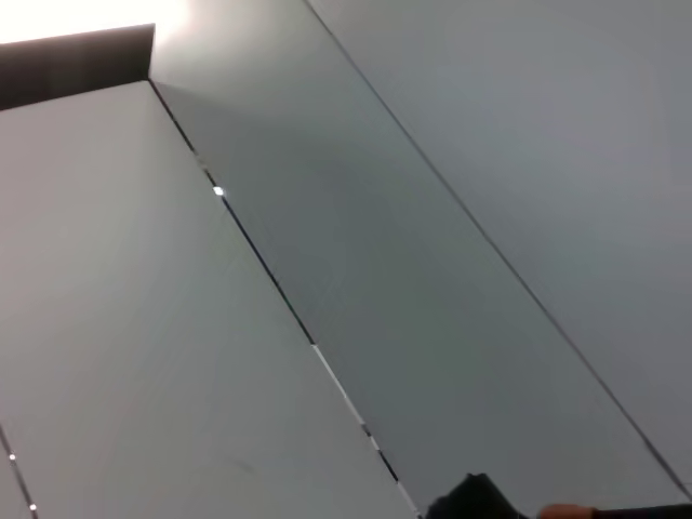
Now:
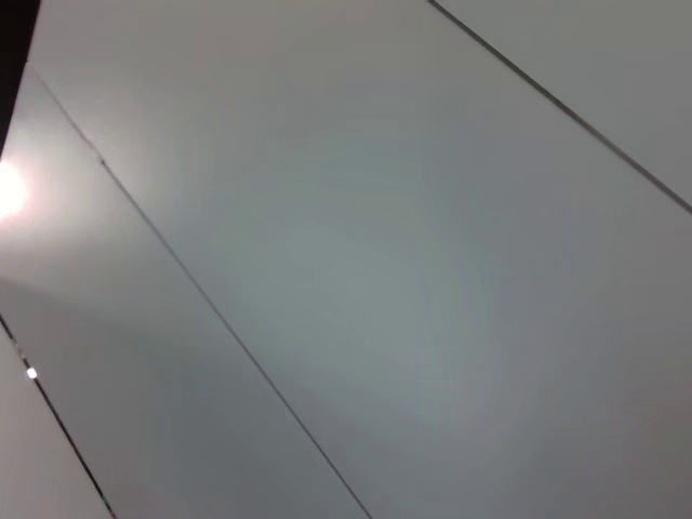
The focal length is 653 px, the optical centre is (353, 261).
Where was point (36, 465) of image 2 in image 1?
[227, 268]
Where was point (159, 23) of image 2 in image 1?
out of view
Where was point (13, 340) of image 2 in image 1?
[194, 151]
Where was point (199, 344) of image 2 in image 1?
[371, 148]
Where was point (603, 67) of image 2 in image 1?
out of view
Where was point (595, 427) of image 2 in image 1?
out of view
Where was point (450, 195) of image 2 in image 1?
out of view
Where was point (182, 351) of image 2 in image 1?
[354, 157]
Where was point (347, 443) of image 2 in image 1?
[537, 250]
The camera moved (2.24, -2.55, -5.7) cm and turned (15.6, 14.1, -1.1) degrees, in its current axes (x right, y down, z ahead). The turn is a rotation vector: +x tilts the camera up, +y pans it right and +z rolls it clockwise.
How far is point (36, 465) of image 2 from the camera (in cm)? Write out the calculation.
In image 1: (227, 268)
Lens distortion: small
Corrected for the turn = (227, 268) rotated by (-15.6, -14.1, 1.1) degrees = (35, 456)
Disparity in y = 456 - 465 = -9 px, too small to triangulate
Estimated depth: about 92.0 cm
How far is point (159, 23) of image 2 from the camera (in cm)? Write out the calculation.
In image 1: out of view, so can't triangulate
Estimated depth: about 67.8 cm
